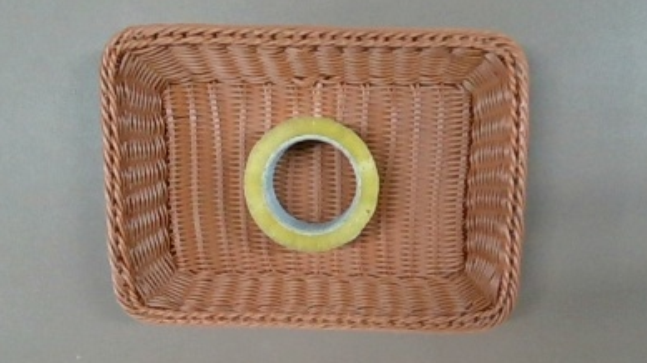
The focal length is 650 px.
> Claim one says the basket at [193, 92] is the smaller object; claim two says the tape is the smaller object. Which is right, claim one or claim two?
claim two
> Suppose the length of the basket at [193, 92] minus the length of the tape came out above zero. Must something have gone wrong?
no
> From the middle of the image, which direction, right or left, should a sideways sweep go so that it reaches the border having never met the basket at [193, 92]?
right
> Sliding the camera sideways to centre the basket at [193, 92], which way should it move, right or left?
left
